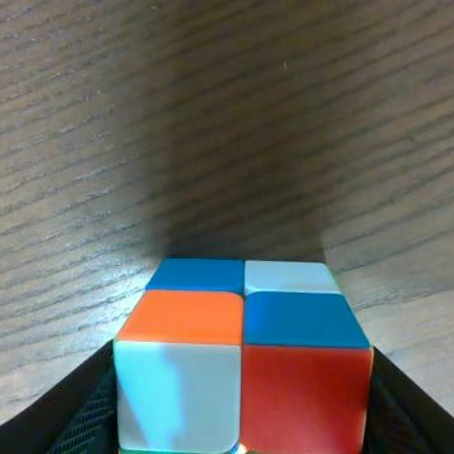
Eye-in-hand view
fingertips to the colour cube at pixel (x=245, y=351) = 1 inch
